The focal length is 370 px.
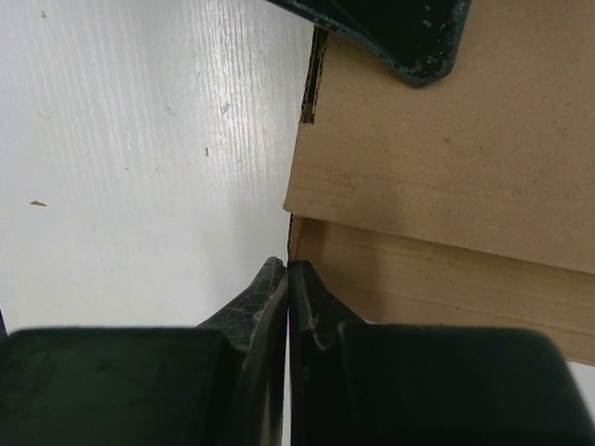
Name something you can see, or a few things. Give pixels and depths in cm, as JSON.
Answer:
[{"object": "box", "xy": [446, 167], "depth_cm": 12.1}]

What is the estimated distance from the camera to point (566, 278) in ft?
0.486

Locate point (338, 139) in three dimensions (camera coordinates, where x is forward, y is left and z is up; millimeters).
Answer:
(124, -15, 27)

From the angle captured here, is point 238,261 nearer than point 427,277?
No

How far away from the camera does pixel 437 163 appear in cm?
12.1

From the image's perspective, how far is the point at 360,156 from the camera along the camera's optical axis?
0.124 metres

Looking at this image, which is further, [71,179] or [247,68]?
[71,179]

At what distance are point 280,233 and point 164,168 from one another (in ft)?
0.223

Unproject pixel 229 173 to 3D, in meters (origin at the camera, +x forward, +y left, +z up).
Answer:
(0.182, 0.033, 0.023)

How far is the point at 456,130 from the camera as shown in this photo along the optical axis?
119 millimetres

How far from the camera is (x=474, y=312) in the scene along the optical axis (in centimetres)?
16.4

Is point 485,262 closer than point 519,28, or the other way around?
point 519,28

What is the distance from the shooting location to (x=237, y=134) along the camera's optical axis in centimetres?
17.7

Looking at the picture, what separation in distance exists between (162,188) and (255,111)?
0.205ft

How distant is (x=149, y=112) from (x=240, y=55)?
54mm

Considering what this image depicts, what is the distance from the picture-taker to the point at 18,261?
0.688 feet

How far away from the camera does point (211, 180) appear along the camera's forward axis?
18.4cm

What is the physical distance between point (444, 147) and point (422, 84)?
2.2 centimetres
